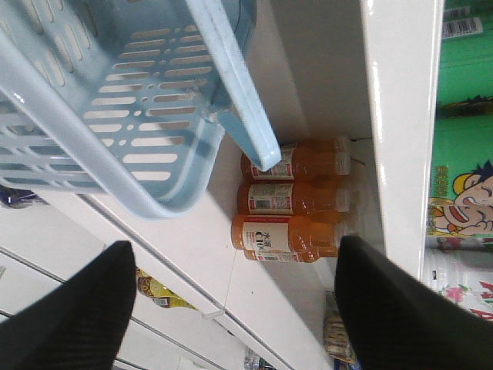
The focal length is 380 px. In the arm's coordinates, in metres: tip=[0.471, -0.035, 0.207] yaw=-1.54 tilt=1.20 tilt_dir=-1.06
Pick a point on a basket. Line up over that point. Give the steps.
Basket: at (115, 116)
Going straight down, the gripper lands: left of the image
Offset right in the image: about 0.150 m
Offset up in the image: about 0.089 m
Image right, in the arm's axes = (cos(yaw), sin(yaw)) = (cos(-1.54), sin(-1.54)) = (0.031, -1.000)
Image up, in the arm's axes = (-sin(yaw), cos(yaw)) = (1.000, 0.031)
Move = offset right * image right + offset up * image up = 0.150 * (0.031, -1.000) + 0.089 * (1.000, 0.031) = (0.094, -0.147) m
New position = tip + move = (0.471, -0.035) + (0.094, -0.147) = (0.565, -0.182) m
Distance to move = sqrt(0.094^2 + (-0.147)^2) = 0.174 m
Already lined up (within 0.02 m)? 0.174 >= 0.02, so no
